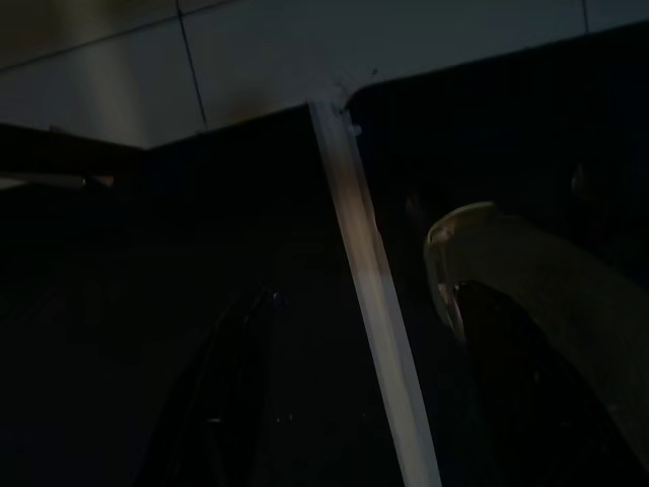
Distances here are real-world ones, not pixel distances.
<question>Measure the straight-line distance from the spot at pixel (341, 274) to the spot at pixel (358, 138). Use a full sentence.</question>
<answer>Going straight from the spot at pixel (341, 274) to the spot at pixel (358, 138) covers 188 millimeters.</answer>
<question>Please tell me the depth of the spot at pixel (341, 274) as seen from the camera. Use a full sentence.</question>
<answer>The spot at pixel (341, 274) sits 576 millimeters from the camera.</answer>
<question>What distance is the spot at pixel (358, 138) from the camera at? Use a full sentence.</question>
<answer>The spot at pixel (358, 138) sits 565 millimeters from the camera.</answer>
